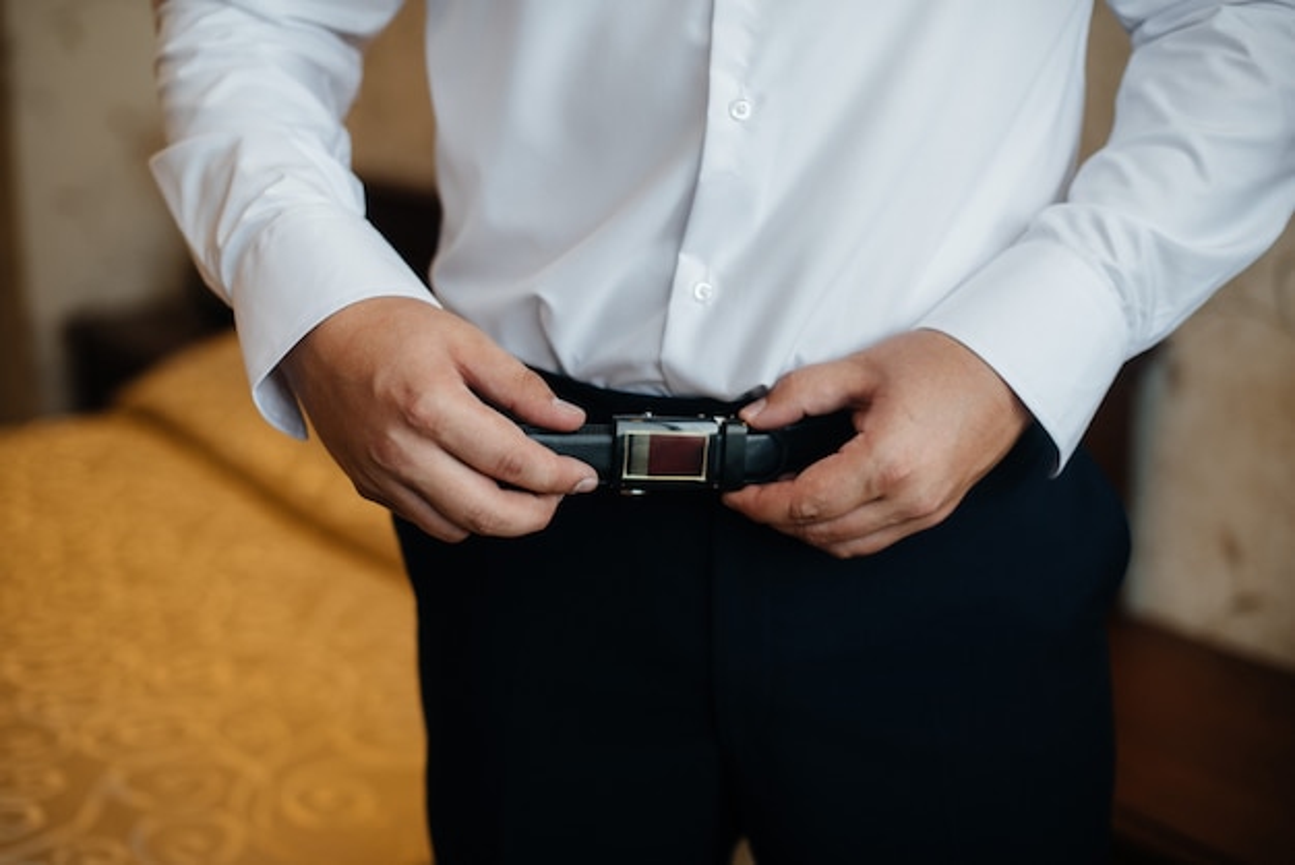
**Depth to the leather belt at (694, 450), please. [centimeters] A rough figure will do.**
Around 103 cm.

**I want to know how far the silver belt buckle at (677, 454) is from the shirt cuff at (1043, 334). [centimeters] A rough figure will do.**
Around 21 cm.

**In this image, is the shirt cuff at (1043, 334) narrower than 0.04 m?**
Nope.

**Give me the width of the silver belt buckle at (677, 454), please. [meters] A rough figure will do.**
Around 0.04 m.

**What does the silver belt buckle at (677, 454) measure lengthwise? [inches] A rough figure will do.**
Around 3 in.

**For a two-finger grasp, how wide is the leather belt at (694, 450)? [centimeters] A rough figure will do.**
Around 4 cm.

